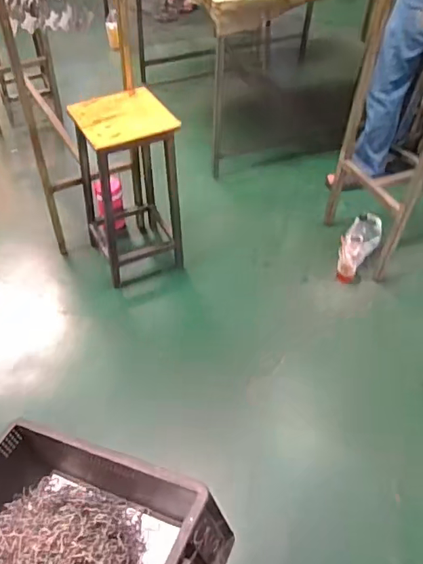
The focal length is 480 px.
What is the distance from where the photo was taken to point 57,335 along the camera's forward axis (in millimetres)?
1828

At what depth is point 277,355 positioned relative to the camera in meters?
1.832

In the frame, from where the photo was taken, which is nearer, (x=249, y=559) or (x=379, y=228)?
(x=249, y=559)

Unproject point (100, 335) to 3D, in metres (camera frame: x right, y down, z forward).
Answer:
(-0.440, 0.213, 1.858)

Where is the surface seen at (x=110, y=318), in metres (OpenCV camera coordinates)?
(-0.415, 0.153, 1.922)

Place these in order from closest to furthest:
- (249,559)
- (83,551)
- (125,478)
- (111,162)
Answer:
(83,551) < (125,478) < (249,559) < (111,162)

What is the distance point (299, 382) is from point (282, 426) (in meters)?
0.181

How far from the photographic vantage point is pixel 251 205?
91.17 inches

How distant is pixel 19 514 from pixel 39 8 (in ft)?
5.528

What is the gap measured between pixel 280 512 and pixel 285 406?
352 mm

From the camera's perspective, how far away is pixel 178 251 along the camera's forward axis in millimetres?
2058

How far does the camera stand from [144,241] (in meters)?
2.300

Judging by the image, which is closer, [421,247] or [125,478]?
[125,478]

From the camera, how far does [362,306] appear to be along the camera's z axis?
6.539 ft

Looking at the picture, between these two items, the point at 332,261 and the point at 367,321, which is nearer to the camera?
the point at 367,321

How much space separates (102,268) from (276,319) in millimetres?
796

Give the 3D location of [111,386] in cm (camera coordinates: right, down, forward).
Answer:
(-36.4, 38.2, 169.9)

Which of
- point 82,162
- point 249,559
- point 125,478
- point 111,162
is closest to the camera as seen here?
point 125,478

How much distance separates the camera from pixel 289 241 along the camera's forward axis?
7.180 feet

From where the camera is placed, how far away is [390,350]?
5.876 ft

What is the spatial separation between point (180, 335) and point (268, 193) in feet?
2.860

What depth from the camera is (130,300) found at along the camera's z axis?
78.92 inches

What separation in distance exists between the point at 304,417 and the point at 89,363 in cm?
79.3
